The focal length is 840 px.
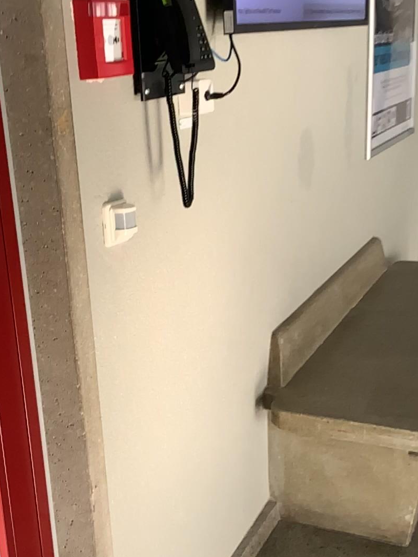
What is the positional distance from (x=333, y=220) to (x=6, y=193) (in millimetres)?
1906

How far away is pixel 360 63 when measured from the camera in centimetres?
330

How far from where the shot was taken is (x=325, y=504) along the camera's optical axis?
8.52ft

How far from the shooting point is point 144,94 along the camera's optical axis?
169 centimetres

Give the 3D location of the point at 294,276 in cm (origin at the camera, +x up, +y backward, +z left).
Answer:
(1, -279, -28)

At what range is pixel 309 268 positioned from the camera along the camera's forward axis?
2944 mm

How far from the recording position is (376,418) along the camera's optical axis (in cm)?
233

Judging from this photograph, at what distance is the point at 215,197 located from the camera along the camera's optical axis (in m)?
2.14

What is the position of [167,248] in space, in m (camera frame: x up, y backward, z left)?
(0.07, -1.92, 0.09)

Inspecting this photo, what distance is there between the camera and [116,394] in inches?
68.6

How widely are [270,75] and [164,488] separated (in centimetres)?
121

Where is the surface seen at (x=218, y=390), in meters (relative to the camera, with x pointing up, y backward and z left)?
(-0.30, -2.26, -0.03)

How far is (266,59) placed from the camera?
2411 millimetres

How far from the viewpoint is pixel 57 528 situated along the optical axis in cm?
161
